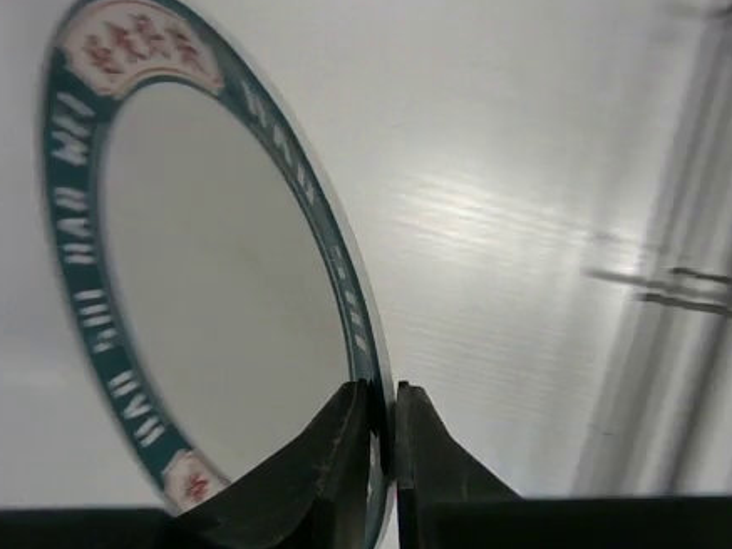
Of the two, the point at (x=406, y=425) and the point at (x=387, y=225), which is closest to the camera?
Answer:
The point at (x=406, y=425) is the nearer one.
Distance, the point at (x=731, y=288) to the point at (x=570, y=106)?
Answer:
Around 0.108 m, point to point.
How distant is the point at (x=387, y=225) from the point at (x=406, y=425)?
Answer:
Approximately 0.155 m.
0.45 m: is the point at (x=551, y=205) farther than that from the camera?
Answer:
nope
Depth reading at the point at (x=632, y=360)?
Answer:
0.278 m.
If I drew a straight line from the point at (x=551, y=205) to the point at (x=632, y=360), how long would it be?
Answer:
approx 0.079 m
